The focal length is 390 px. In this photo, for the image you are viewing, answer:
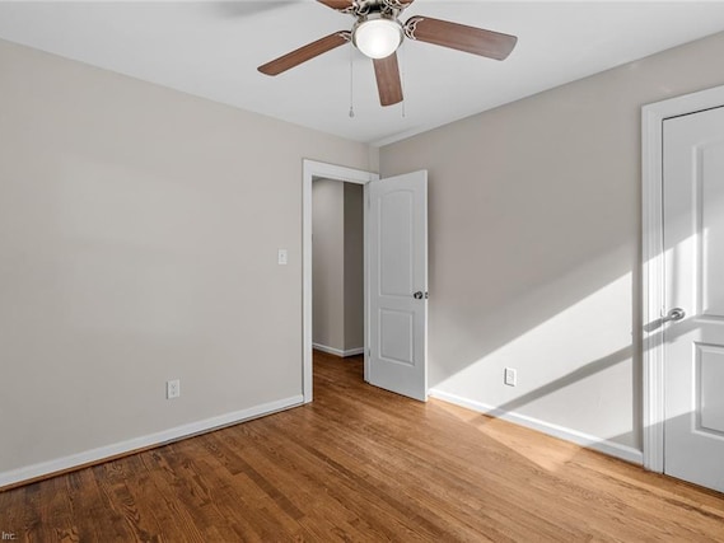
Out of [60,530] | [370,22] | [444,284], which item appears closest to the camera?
[370,22]

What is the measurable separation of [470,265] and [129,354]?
8.41 feet

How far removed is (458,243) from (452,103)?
3.66ft

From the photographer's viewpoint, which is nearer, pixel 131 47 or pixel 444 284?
pixel 131 47

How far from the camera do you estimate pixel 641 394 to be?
2.25 metres

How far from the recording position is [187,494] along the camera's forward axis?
2115mm

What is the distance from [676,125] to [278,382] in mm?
3268

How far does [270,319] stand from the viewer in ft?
10.7

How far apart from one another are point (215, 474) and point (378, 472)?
3.11 feet

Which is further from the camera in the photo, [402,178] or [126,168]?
[402,178]

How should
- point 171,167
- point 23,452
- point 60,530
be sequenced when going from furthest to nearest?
point 171,167 → point 23,452 → point 60,530

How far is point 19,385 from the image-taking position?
225cm

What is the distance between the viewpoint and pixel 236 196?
10.0 feet

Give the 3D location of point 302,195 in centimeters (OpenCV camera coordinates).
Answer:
(-52, -67, 342)

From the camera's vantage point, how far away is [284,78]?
2587 mm

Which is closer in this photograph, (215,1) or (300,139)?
(215,1)

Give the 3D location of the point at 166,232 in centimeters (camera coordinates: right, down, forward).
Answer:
(-135, -27, 274)

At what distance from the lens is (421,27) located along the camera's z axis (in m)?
1.57

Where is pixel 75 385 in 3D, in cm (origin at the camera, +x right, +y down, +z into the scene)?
(-172, 69, 241)

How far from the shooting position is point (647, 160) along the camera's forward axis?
2208 millimetres

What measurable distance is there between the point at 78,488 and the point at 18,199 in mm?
1642

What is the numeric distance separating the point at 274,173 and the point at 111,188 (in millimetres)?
1166

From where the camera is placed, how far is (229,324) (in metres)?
3.04
